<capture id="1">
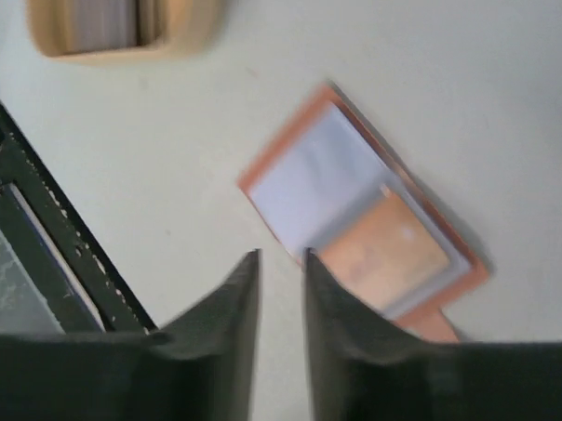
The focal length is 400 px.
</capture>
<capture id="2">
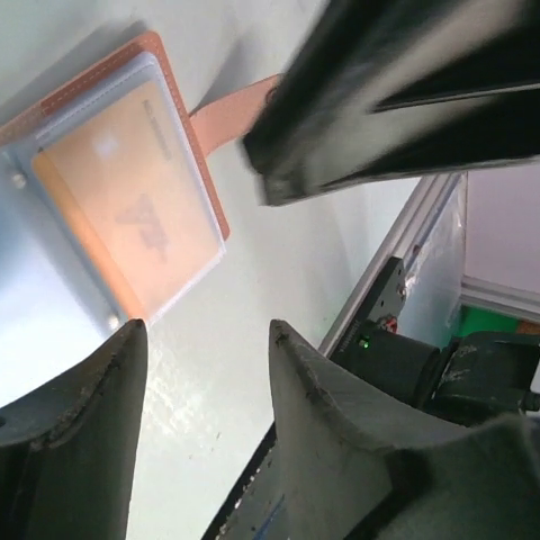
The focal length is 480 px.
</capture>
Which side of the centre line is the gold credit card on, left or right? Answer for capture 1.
right

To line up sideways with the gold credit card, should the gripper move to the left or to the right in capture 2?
left

